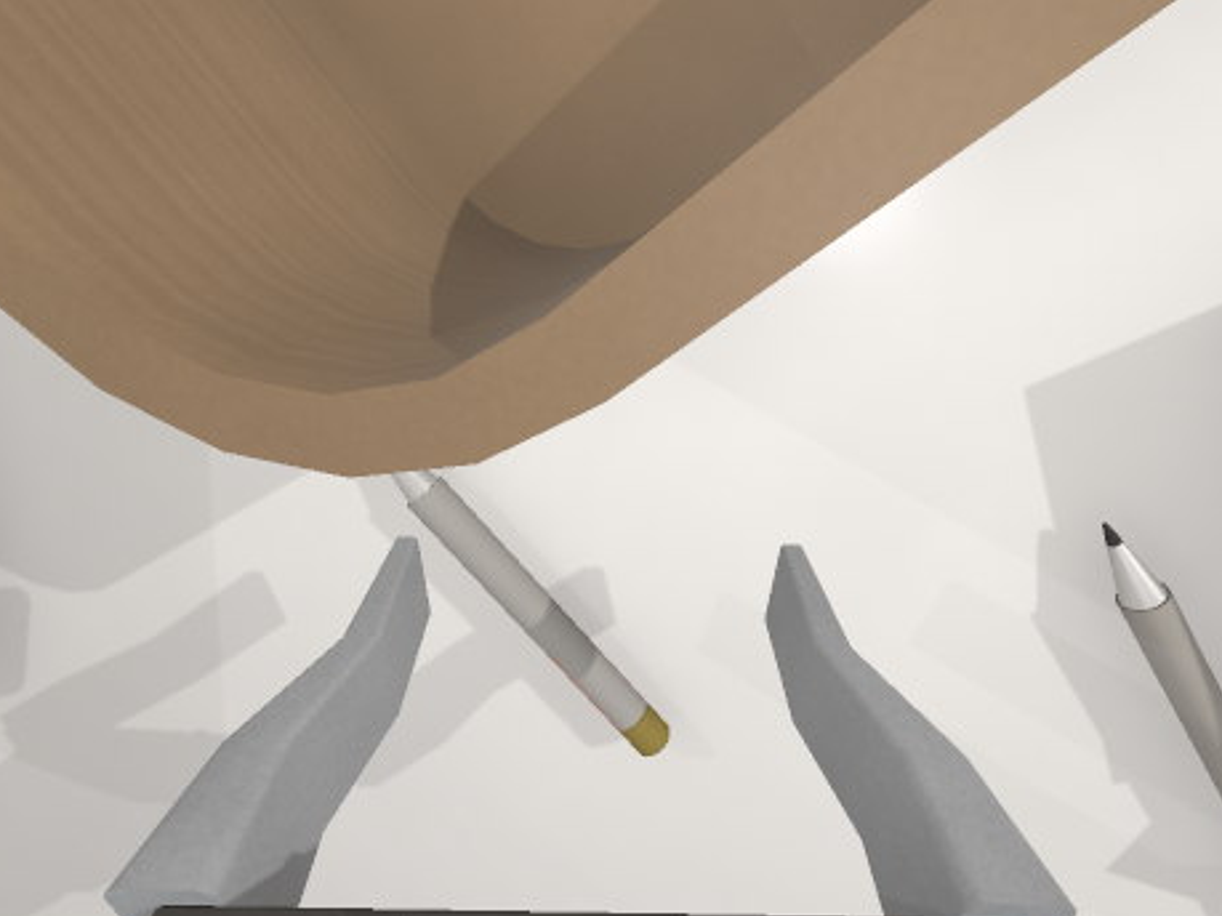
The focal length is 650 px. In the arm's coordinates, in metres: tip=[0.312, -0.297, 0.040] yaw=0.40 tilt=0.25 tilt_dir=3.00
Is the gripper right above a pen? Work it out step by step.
Pen: pixel (533, 608)
Spot straight below the gripper: (628, 504)
Error right in the picture ~ -0.020 m
Error up in the picture ~ -0.027 m
Picture right, in the arm's axes = (cos(yaw), sin(yaw)) = (cos(0.40), sin(0.40)) = (0.921, 0.389)
Picture up, in the arm's axes = (-sin(yaw), cos(yaw)) = (-0.389, 0.921)
Move = error right * picture right + error up * picture up = -0.020 * (0.921, 0.389) + (-0.027) * (-0.389, 0.921) = (-0.008, -0.033) m
New position = tip + move = (0.312, -0.297) + (-0.008, -0.033) = (0.304, -0.330) m
Length of the move = sqrt((-0.008)**2 + (-0.033)**2) = 0.034 m
Lined up (within 0.02 m)? 0.034 >= 0.02, so no
